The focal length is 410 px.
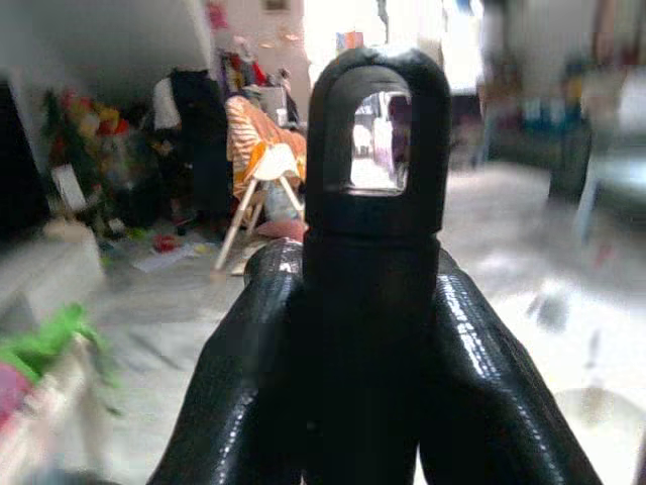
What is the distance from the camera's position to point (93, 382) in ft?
3.02

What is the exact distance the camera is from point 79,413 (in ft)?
3.01

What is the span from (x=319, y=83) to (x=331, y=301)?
36 mm

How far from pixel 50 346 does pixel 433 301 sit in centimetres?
92.7

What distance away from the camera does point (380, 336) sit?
2.50 inches

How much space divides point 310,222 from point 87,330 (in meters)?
0.95

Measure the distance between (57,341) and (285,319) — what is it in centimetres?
90.8

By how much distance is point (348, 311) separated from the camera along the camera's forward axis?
64mm

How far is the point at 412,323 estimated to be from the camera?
0.06 metres

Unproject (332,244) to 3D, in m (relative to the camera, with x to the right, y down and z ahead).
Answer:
(0.002, 0.001, 0.064)

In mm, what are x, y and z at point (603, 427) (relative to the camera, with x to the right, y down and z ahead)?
(658, 446, 949)

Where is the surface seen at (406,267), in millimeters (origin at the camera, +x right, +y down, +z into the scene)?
(13, 5, 62)

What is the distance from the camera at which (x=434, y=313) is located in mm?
68

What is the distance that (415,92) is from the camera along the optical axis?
0.06 metres

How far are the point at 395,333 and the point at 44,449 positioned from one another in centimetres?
91.2

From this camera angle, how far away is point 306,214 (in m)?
0.07

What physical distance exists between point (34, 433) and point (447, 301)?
2.949 ft

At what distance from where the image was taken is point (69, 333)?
0.80 metres
